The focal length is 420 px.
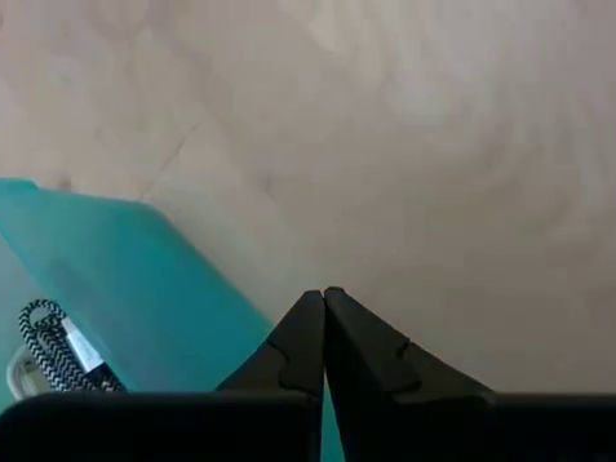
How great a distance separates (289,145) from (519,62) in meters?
0.068

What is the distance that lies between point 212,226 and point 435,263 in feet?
0.255

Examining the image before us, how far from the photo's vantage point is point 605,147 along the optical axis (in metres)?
0.108

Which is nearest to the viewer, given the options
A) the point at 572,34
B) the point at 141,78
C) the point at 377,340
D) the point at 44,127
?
the point at 377,340

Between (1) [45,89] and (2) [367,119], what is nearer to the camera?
(2) [367,119]

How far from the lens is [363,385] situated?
6.9cm

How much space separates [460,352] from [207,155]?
0.346 feet

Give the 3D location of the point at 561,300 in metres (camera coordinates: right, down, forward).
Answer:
(0.067, 0.018, 0.115)

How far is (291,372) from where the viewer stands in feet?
0.205

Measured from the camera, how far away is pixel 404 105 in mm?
123

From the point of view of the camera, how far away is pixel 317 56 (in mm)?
130

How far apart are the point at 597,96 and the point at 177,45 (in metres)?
0.129

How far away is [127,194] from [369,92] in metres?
0.103

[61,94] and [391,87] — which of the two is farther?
[61,94]

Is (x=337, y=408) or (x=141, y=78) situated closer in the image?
(x=337, y=408)

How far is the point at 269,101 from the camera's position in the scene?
0.451 ft

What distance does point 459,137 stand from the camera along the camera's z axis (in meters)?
0.119

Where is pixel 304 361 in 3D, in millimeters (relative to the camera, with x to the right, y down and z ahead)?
(-1, 21, 66)

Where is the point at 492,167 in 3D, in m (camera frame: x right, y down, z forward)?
(0.050, -0.017, 0.117)

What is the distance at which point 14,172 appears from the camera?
187 millimetres

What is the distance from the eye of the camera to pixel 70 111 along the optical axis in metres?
0.170

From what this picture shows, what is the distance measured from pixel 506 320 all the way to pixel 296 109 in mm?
89

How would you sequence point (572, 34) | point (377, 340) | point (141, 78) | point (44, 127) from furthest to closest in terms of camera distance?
1. point (44, 127)
2. point (141, 78)
3. point (572, 34)
4. point (377, 340)
